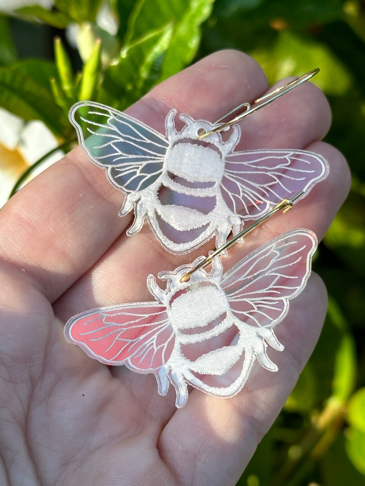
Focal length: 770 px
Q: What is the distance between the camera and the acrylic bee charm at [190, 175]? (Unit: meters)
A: The depth is 0.181 meters.
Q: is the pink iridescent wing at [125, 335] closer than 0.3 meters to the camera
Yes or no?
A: yes
